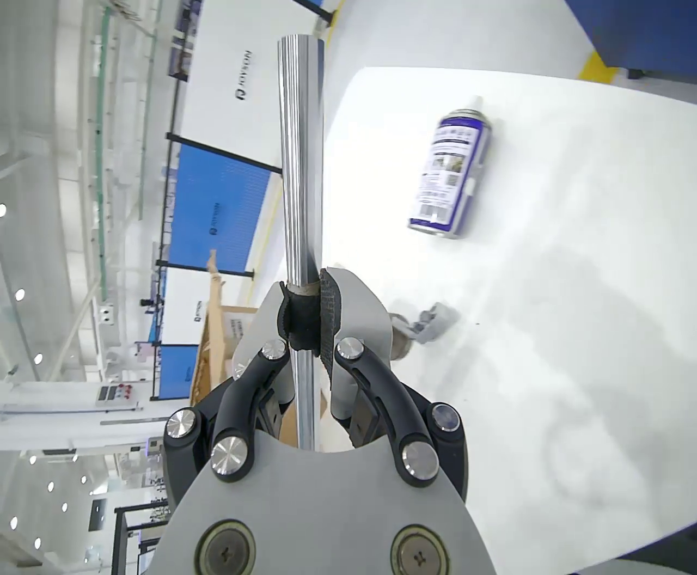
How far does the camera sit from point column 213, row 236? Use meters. 3.00
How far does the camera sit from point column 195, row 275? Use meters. 3.21
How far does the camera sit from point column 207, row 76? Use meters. 2.16
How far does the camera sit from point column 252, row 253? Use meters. 3.30
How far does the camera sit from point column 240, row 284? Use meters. 3.49
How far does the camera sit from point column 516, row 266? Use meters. 0.19
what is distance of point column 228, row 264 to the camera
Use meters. 3.28
